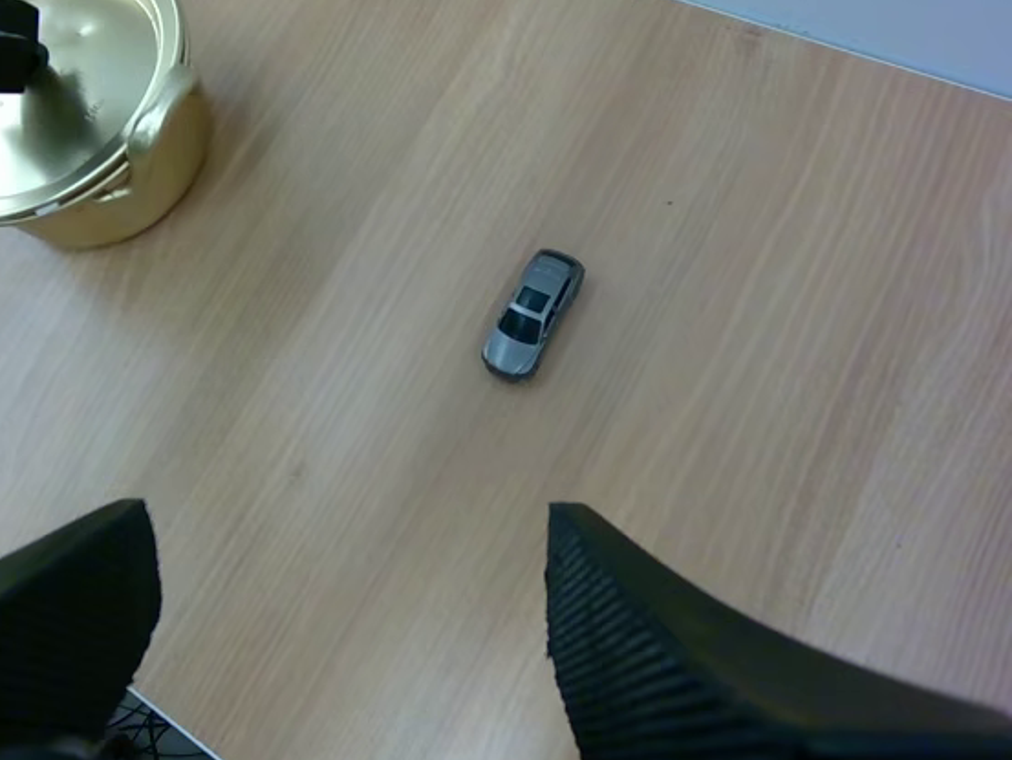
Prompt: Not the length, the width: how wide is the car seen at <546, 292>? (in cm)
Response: Approximately 2.4 centimetres.

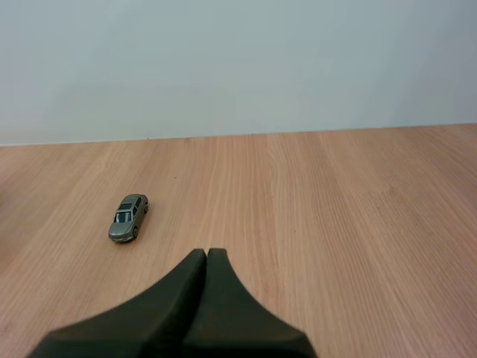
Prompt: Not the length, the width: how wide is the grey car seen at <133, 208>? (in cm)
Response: Approximately 2.9 centimetres.

